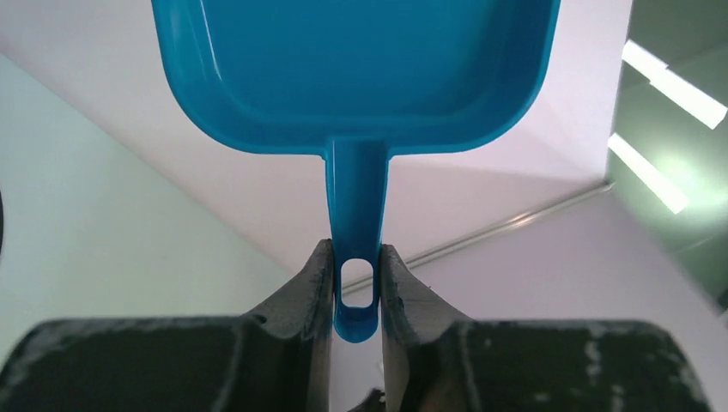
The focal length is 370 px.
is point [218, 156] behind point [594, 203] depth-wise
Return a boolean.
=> False
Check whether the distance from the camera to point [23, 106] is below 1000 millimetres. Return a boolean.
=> True
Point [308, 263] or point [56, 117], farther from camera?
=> Point [56, 117].
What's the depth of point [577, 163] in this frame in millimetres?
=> 922 millimetres.
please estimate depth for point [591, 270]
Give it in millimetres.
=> 952 millimetres.
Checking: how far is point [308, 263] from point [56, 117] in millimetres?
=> 643 millimetres.
